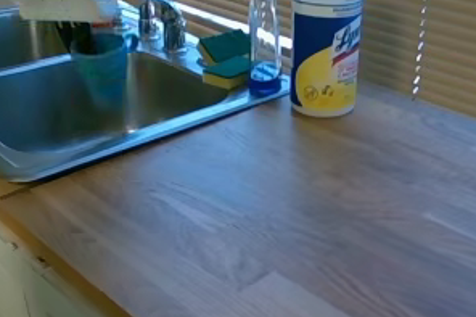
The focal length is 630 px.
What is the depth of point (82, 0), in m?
0.878
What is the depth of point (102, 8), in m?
0.868
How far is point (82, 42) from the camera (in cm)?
95.0
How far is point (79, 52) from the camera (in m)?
0.962
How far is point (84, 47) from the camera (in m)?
0.956
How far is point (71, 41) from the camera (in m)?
0.957
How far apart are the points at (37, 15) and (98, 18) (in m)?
0.138
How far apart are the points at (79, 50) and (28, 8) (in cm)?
10.1
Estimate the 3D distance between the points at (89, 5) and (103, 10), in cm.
2.4
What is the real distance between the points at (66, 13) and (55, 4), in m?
0.023
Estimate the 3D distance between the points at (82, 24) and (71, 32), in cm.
2.4
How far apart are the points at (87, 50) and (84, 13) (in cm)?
8.1
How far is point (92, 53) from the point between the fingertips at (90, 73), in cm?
3.5
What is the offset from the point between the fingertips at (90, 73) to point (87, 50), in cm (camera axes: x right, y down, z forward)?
0.5, -2.8, -3.3
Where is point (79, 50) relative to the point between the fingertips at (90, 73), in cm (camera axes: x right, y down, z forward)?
-0.7, -2.7, -3.6
